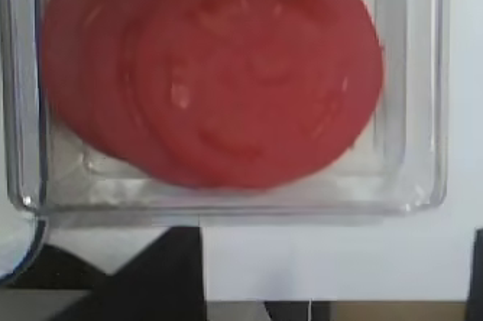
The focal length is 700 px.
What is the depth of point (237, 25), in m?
0.230
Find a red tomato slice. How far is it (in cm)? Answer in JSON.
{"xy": [261, 71], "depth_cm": 23.3}
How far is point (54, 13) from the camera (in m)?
0.223
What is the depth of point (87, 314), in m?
0.087
